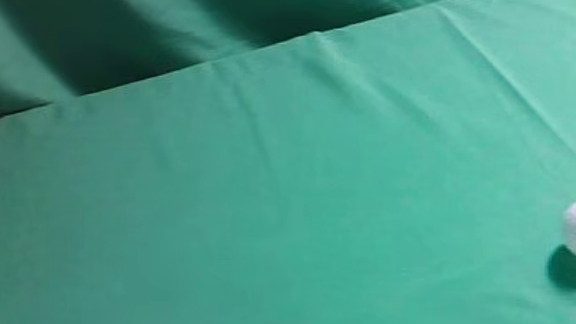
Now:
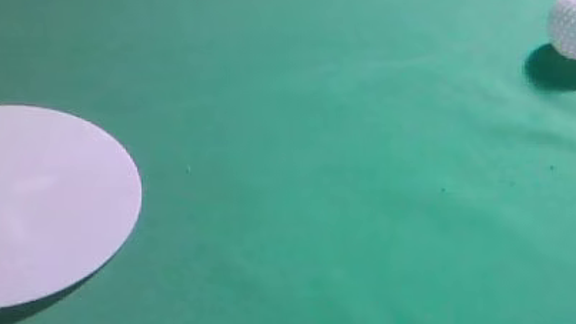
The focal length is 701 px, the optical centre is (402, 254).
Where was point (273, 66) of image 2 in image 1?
[334, 294]
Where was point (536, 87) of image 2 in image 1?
[558, 289]
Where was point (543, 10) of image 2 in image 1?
[557, 210]
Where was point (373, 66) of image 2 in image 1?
[417, 284]
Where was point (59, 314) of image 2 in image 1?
out of view
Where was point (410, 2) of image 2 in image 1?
[443, 216]
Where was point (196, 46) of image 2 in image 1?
[270, 284]
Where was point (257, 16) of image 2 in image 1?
[317, 248]
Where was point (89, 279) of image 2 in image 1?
out of view
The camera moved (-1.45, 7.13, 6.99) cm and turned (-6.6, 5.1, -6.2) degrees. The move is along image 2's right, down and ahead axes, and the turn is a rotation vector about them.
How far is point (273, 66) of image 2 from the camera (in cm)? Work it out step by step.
Match in image 1: (334, 294)
Lens distortion: small
With the camera's turn undone = (334, 294) rotated by (6.6, -5.1, 6.2) degrees = (271, 202)
Shift in y = 202 - 66 = 136 px
Pixels from centre = 202 - 254 = -52 px
Depth = (focal length * move down - pixels from centre * move ahead) / shift = (701 * 7.13 - (-52) * 6.99) / 136 = (4998.13 - (-363.48)) / 136 = 5361.61 / 136 = 39.4 cm
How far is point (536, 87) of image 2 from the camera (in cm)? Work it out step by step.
Match in image 1: (558, 289)
Lens distortion: small
With the camera's turn undone = (558, 289) rotated by (6.6, -5.1, 6.2) degrees = (493, 221)
Shift in y = 221 - 87 = 134 px
Pixels from centre = 221 - 254 = -33 px
Depth = (focal length * move down - pixels from centre * move ahead) / shift = (701 * 7.13 - (-33) * 6.99) / 134 = (4998.13 - (-230.67)) / 134 = 5228.8 / 134 = 39.0 cm
